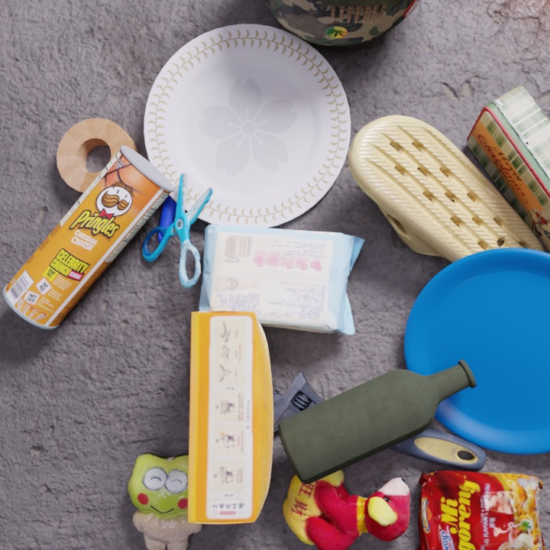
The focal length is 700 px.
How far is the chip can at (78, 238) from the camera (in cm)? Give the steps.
Edge pixels: (151, 164), (20, 317)
Physical size across the line of sight ≈ 22.9 cm
Size in pixels = sqrt((151 - 20)^2 + (317 - 164)^2) = 201 px
Depth = focal length * physical size / size in pixels = 700 * 22.9 / 201 = 79.8 cm
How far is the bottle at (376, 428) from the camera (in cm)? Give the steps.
Edge pixels: (285, 453), (473, 374)
Physical size across the line of sight ≈ 21.2 cm
Size in pixels = sqrt((473 - 285)^2 + (453 - 374)^2) = 204 px
Depth = focal length * physical size / size in pixels = 700 * 21.2 / 204 = 72.7 cm
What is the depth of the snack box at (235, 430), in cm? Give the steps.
Edge pixels: (232, 312), (230, 523)
Physical size across the line of sight ≈ 21.5 cm
Size in pixels = sqrt((232 - 230)^2 + (523 - 312)^2) = 211 px
Depth = focal length * physical size / size in pixels = 700 * 21.5 / 211 = 71.3 cm
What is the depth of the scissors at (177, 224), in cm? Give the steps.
Edge pixels: (185, 178), (142, 254)
Physical size across the line of sight ≈ 10.0 cm
Size in pixels = sqrt((185 - 142)^2 + (254 - 178)^2) = 87 px
Depth = focal length * physical size / size in pixels = 700 * 10.0 / 87 = 80.5 cm
